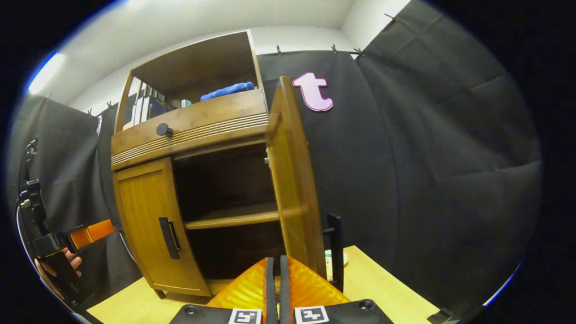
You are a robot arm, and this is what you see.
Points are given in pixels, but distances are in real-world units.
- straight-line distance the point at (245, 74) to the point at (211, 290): 105.9 cm
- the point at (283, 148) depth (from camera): 23.5 cm
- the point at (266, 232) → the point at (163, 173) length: 52.8 cm
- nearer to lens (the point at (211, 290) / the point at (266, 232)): The point at (211, 290)
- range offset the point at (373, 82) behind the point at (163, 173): 57.3 cm
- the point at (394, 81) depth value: 83.2 cm
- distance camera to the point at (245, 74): 82.2 cm
